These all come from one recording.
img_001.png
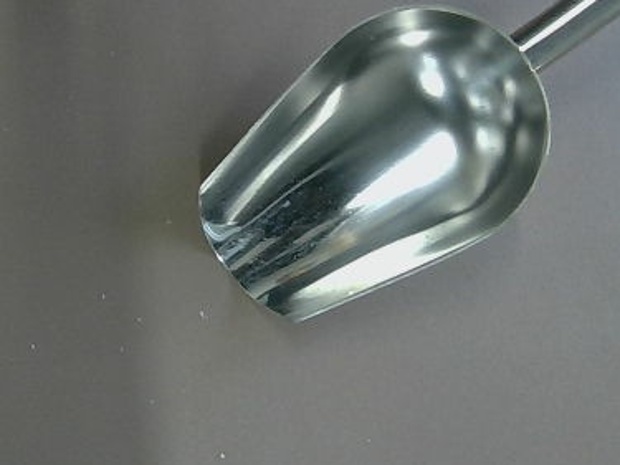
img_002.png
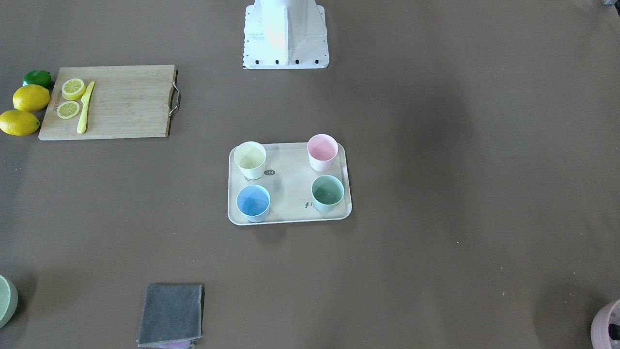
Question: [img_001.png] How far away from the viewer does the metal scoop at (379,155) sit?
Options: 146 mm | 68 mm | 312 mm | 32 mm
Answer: 312 mm

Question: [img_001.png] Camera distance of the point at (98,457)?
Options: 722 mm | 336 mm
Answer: 336 mm

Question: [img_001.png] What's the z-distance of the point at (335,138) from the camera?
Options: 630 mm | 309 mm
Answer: 309 mm

